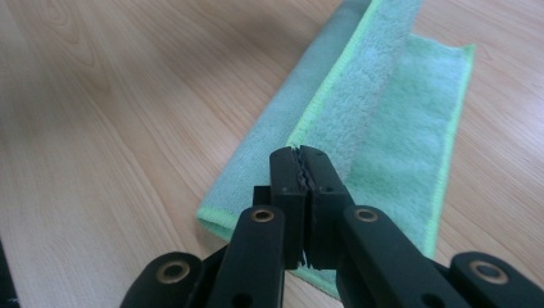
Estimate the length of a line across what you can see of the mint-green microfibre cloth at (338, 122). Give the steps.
Actual span: about 14.1 cm
Endpoints: (265, 108), (452, 146)
Span in the image = sqrt((452 - 265)^2 + (146 - 108)^2) = 191 px
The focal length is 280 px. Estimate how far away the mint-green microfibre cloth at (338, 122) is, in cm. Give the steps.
Depth = focal length * actual span / span in the image = 280 * 14.1 / 191 = 20.7 cm
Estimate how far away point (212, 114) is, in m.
0.218
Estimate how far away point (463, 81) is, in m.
0.236
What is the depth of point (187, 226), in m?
0.174
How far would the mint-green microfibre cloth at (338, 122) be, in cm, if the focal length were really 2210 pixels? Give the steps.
Depth = focal length * actual span / span in the image = 2210 * 14.1 / 191 = 163.1 cm
